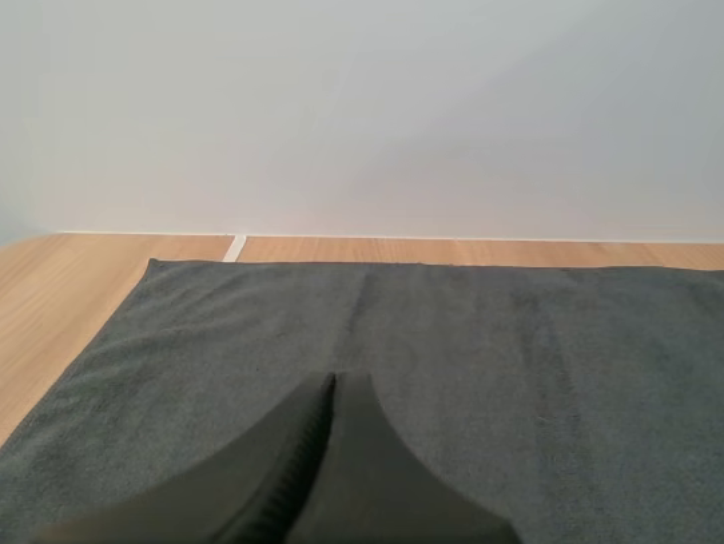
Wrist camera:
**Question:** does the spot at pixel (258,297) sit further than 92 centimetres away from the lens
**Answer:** nope

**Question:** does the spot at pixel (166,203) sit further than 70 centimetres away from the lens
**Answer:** nope

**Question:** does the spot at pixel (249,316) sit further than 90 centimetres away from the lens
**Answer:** nope

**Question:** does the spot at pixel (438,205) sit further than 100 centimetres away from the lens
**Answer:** nope

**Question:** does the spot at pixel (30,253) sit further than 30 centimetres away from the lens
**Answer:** yep

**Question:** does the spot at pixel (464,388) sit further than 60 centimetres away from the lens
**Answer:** nope

